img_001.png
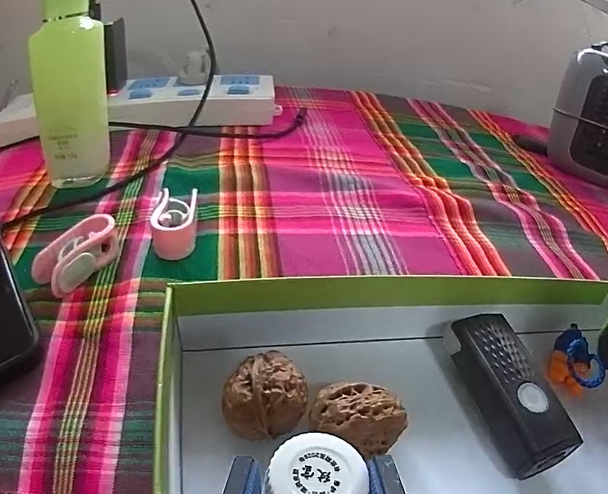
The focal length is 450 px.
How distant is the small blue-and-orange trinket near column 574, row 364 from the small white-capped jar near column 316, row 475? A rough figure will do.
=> 13 cm
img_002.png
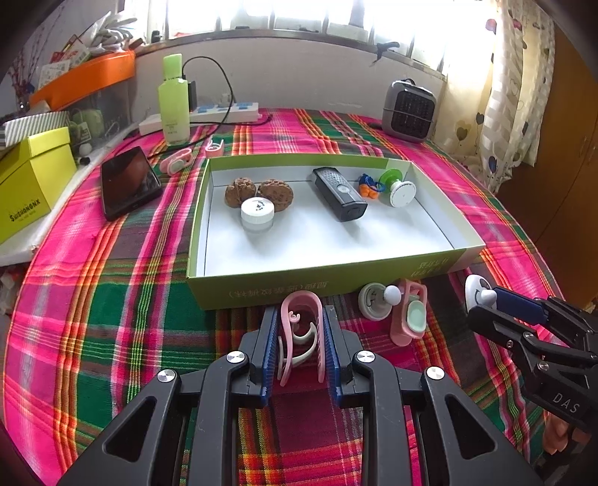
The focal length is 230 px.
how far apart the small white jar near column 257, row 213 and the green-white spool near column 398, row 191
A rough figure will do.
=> 14 cm
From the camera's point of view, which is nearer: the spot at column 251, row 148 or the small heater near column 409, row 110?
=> the spot at column 251, row 148
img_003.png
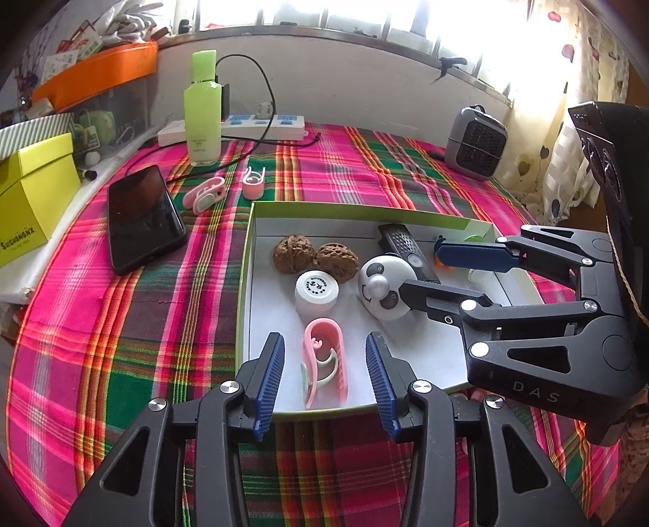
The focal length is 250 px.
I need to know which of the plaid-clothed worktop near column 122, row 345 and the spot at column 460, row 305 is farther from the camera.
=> the plaid-clothed worktop near column 122, row 345
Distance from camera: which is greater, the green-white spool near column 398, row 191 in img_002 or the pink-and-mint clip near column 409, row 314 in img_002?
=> the green-white spool
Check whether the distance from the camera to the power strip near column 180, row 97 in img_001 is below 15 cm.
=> no
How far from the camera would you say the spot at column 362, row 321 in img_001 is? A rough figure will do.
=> 17 cm
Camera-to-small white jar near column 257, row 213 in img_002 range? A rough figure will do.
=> 17 cm
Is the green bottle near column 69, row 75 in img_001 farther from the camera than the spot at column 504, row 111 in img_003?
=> no
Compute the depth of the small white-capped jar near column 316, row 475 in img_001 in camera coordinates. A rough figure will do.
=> 10 cm
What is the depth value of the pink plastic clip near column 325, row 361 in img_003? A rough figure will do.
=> 13 cm
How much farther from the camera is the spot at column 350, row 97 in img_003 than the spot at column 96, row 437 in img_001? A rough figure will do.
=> 33 cm
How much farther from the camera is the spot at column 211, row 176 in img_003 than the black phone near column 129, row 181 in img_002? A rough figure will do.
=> 5 cm
